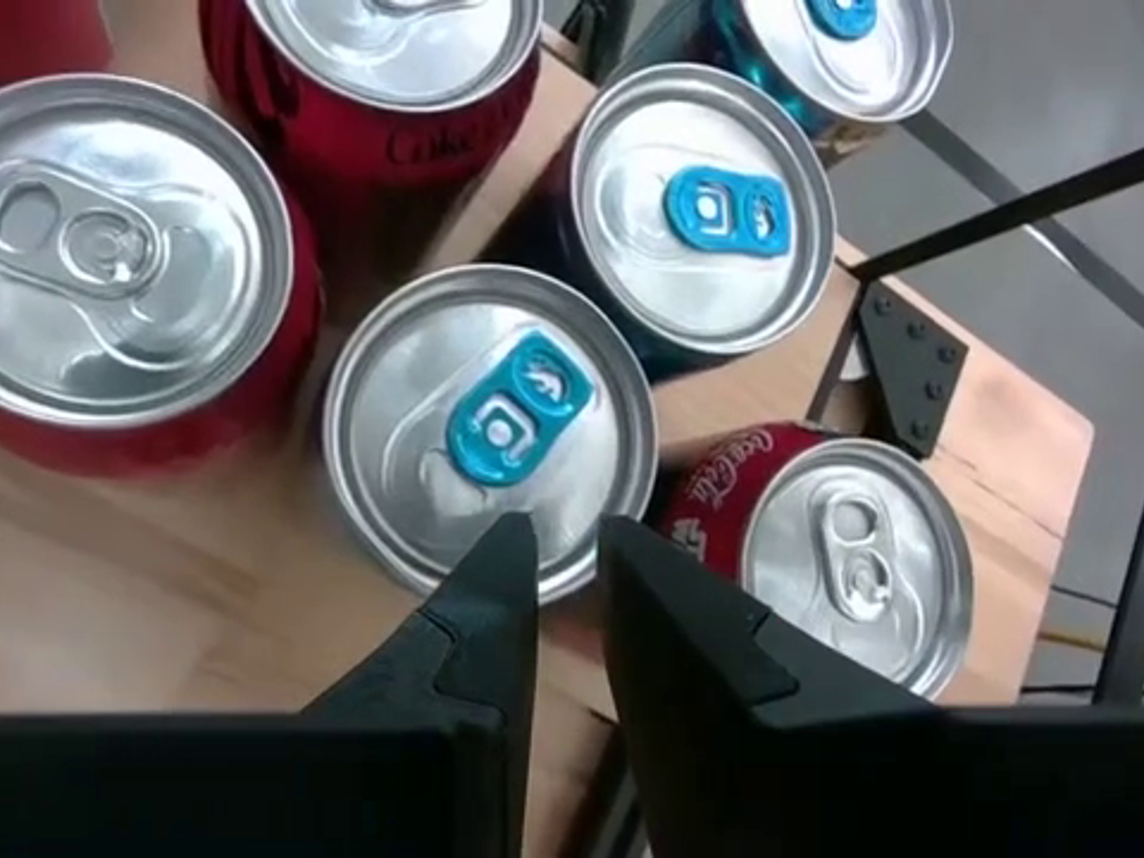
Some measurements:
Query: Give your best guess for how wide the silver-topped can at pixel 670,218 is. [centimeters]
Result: 5.1
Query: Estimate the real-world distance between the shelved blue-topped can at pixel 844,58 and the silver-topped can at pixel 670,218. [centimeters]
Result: 5.2
